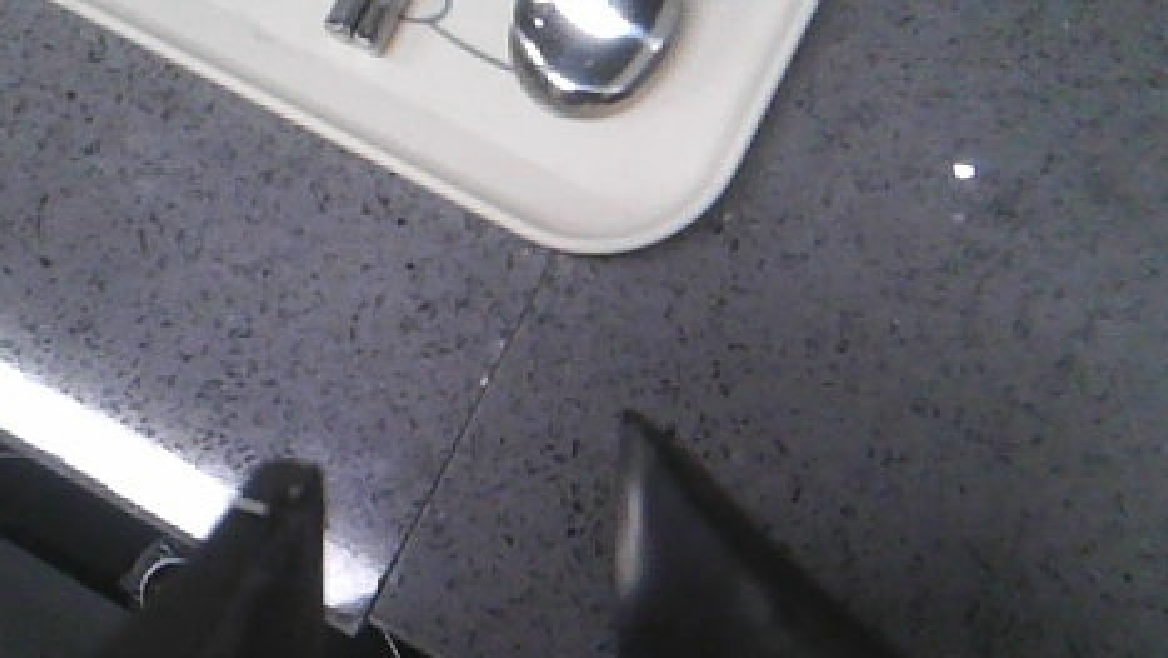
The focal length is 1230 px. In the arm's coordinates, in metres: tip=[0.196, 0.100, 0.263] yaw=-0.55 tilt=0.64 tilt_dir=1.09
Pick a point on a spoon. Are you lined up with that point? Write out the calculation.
Spoon: pixel (596, 23)
Where the gripper would land, going straight down: (516, 553)
Gap right in the image ~ 0.022 m
Gap up in the image ~ 0.115 m
Image right, in the arm's axes = (cos(yaw), sin(yaw)) = (cos(-0.55), sin(-0.55)) = (0.853, -0.523)
Image up, in the arm's axes = (-sin(yaw), cos(yaw)) = (0.523, 0.853)
Move = gap right * image right + gap up * image up = 0.022 * (0.853, -0.523) + 0.115 * (0.523, 0.853) = (0.079, 0.087) m
Target = tip + move = (0.196, 0.100) + (0.079, 0.087) = (0.275, 0.187) m
Distance to move = sqrt(0.079**2 + 0.087**2) = 0.118 m
Lined up (within 0.02 m)? 0.118 >= 0.02, so no
